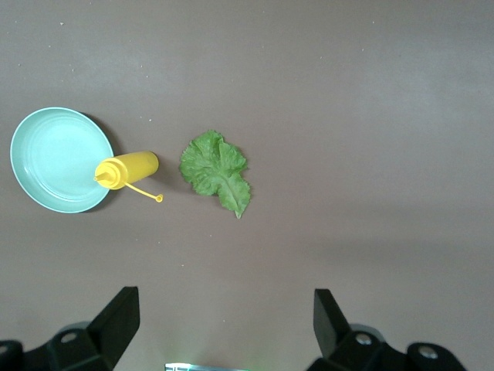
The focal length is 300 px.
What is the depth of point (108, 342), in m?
0.117
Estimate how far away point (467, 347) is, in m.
0.616
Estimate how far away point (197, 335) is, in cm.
64.5
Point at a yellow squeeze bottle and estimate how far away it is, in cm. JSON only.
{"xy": [117, 171], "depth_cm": 42.6}
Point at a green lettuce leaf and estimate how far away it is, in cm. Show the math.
Position in the image: (213, 164)
Opposite edges: (185, 149), (249, 188)
Apparent size = √((249 - 185)² + (188 - 149)²) = 75 px
True size ≈ 14.0 cm
Distance = focal length × true size / apparent size = 300 × 14.0 / 75 = 56.0 cm
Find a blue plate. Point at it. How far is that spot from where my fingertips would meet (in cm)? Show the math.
Where the fingertips would meet: at (229, 295), depth ≈ 16.4 cm
Blue plate: at (59, 147), depth ≈ 56.9 cm
Ahead = object depth - fingertip depth = 56.9 - 16.4 = 40.5 cm
Right of the fingertips ≈ -35.4 cm
Down from the fingertips ≈ -13.6 cm
Straight-line distance = √(ahead² + right² + down²) = √(40.5² + (-35.4)² + (-13.6)²) = 55.5 cm
